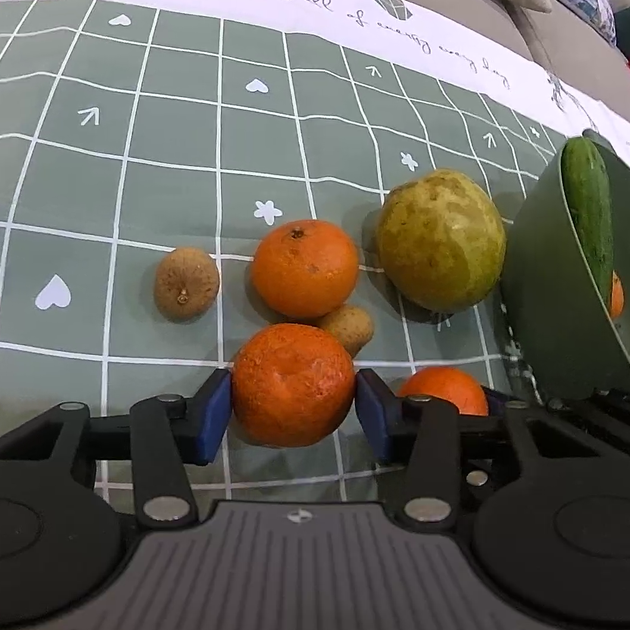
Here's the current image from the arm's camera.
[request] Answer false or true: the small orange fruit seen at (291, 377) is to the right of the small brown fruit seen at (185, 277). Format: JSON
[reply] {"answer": "true"}
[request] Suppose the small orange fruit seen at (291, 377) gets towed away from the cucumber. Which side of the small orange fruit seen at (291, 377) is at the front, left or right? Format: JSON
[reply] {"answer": "left"}
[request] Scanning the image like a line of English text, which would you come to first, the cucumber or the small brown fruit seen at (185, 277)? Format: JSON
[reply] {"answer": "the small brown fruit"}
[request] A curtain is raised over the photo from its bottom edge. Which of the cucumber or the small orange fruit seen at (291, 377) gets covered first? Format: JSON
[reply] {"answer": "the small orange fruit"}
